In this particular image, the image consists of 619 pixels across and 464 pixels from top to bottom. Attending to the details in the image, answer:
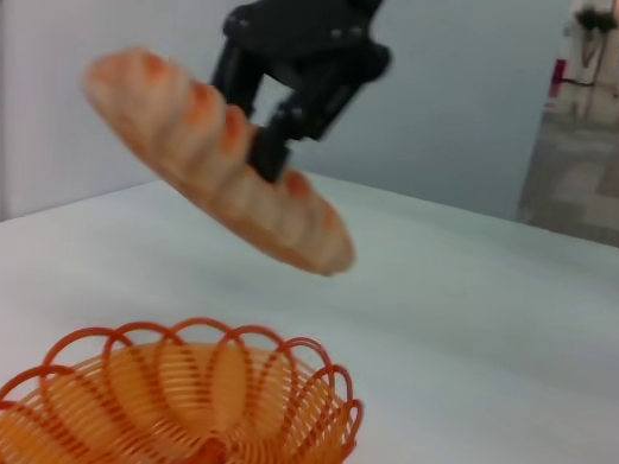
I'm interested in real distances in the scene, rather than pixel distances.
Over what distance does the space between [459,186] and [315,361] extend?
558 millimetres

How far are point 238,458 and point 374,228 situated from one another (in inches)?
16.71

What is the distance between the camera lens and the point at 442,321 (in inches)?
20.45

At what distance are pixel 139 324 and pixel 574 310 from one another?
374mm

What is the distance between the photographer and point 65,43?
599 mm

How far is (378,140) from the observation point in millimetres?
915

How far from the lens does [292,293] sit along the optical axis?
0.528 meters

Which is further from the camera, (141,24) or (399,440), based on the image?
(141,24)

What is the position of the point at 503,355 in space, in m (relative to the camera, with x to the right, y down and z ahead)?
(0.128, 0.082, 0.479)

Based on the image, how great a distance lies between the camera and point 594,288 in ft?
2.094

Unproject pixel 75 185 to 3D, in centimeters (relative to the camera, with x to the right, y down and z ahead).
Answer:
(-20.9, -4.1, 65.1)

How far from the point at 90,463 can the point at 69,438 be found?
14mm

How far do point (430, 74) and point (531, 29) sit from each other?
0.129 metres

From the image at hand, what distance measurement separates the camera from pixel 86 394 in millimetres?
317

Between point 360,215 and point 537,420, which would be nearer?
point 537,420

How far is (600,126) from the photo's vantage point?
4.407 meters

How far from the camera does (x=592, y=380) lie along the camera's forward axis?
1.521 feet

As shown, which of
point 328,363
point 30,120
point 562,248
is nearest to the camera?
point 328,363

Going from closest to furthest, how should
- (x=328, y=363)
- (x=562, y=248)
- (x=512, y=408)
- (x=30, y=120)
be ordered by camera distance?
(x=328, y=363), (x=512, y=408), (x=30, y=120), (x=562, y=248)

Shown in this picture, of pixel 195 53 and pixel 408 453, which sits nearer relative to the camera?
pixel 408 453

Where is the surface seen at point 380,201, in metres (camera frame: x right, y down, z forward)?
(0.081, -0.035, 0.824)

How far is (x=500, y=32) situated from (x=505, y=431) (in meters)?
0.608

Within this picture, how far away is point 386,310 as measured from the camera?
524mm
